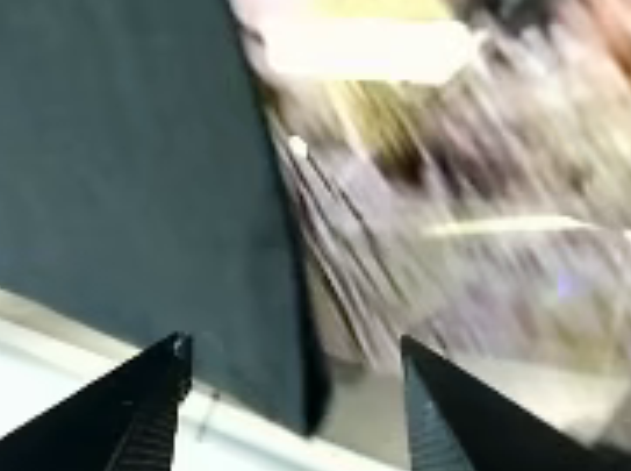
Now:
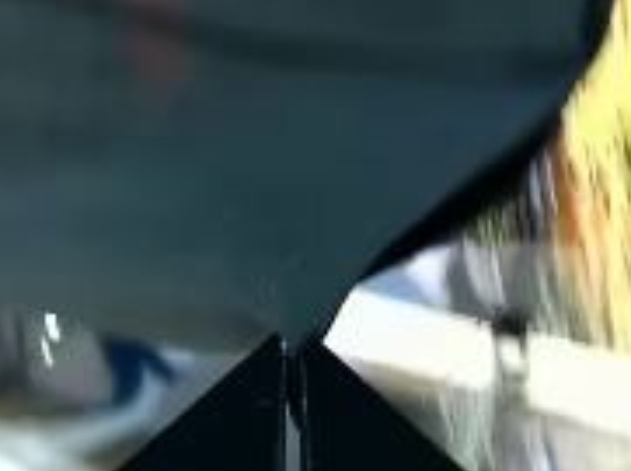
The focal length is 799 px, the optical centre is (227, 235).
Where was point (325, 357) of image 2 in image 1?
on the gripper
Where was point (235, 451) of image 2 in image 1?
on the gripper
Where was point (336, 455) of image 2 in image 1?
on the gripper
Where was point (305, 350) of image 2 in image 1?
on the gripper
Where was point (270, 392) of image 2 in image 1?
on the gripper
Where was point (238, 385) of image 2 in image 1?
on the gripper
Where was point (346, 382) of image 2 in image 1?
on the gripper
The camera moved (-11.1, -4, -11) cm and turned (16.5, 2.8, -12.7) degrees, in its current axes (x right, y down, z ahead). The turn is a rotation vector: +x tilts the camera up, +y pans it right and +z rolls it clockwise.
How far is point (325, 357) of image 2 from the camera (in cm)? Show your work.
Same point in image 1: it moves with the camera, so can't triangulate
Estimated depth: about 15.0 cm
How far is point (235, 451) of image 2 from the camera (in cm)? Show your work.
Same point in image 1: it moves with the camera, so can't triangulate
Estimated depth: about 11.2 cm
